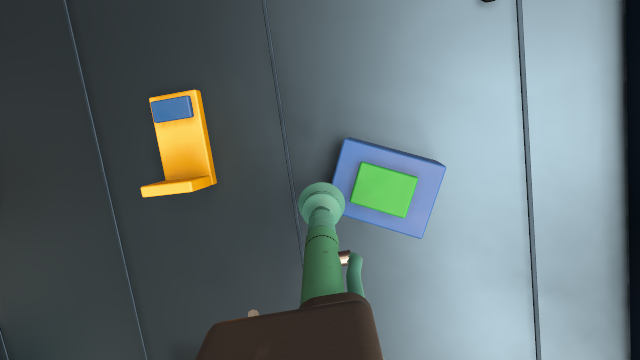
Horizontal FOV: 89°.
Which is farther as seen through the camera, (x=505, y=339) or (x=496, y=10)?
(x=505, y=339)

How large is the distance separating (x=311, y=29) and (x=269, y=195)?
0.504 feet

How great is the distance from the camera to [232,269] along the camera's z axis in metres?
0.335

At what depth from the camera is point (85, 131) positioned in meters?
0.342

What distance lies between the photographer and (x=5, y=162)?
367 mm

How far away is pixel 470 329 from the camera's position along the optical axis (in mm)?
300

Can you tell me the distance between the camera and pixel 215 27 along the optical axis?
29.9 cm

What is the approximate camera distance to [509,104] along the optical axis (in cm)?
26.5

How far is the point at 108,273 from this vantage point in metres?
0.365

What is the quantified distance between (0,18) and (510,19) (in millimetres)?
486

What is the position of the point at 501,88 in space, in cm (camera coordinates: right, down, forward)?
(14.6, -7.3, 26.4)

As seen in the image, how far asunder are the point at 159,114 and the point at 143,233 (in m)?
0.130

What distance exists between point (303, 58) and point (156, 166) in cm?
18.3

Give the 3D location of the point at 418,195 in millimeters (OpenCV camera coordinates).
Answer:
(75, 12, 250)

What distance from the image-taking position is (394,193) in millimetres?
248

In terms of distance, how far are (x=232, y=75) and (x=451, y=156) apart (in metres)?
0.208

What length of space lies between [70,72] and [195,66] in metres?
0.139

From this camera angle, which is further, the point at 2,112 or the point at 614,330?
the point at 2,112

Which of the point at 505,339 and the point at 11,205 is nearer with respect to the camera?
the point at 505,339

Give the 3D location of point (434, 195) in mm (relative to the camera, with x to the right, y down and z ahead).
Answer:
(86, 12, 248)

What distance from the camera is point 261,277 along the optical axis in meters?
0.331

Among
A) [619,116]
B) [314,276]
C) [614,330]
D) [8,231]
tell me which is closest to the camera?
[314,276]

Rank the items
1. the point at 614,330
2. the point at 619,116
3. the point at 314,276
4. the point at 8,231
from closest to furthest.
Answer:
the point at 314,276 → the point at 619,116 → the point at 614,330 → the point at 8,231
